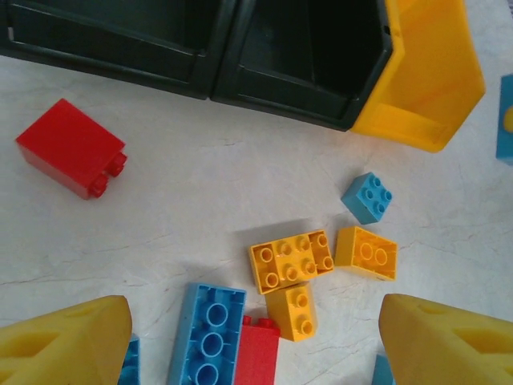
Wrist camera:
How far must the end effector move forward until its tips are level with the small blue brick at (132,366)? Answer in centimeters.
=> roughly 3.7 centimeters
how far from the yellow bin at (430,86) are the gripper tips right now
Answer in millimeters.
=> roughly 331 millimeters
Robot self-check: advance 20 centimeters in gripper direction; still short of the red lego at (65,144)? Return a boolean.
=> false
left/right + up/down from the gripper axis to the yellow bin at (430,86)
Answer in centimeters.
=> right 18.6 centimeters, up 3.0 centimeters
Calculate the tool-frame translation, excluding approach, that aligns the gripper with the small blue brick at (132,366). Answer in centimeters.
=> left 6.2 centimeters, down 7.8 centimeters
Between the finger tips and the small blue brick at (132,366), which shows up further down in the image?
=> the small blue brick at (132,366)
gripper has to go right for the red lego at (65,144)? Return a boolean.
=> false
